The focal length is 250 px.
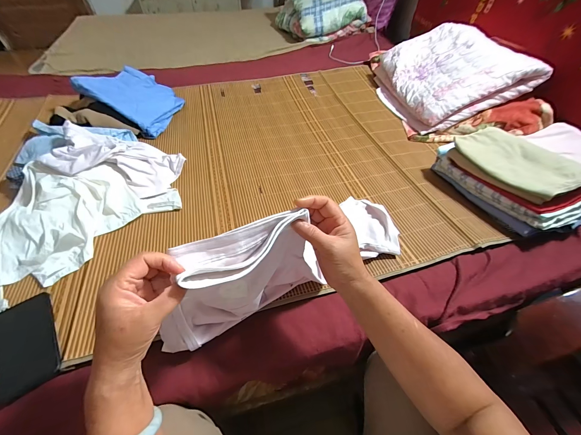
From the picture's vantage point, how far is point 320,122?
922 mm

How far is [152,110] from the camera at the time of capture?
830 millimetres

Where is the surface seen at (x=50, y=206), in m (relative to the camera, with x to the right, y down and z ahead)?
(-0.516, -0.024, 0.543)

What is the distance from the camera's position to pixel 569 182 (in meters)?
0.529

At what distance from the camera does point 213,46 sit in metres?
1.318

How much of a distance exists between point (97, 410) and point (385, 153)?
835 mm

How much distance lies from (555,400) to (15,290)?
103.6 cm

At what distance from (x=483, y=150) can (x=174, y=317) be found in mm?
792

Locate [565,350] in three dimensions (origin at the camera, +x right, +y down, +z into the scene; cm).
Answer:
(41.0, 19.9, 37.6)

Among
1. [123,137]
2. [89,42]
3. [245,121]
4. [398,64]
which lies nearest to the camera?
[123,137]

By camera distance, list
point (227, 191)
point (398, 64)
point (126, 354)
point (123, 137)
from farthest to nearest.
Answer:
point (398, 64) > point (123, 137) > point (227, 191) > point (126, 354)

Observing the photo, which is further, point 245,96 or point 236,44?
point 236,44

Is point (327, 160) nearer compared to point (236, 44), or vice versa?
point (327, 160)

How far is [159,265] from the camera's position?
0.282 meters

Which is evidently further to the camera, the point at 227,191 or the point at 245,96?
the point at 245,96

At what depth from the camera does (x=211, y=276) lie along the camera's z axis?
0.945 ft

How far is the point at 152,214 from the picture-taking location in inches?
23.37

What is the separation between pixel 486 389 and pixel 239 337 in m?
0.352

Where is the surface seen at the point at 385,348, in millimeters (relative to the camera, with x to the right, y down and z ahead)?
(126, 175, 336)

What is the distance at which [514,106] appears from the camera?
0.817 meters

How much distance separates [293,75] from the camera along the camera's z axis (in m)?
1.113

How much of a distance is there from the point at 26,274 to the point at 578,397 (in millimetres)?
1084

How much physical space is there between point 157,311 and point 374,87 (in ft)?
3.804
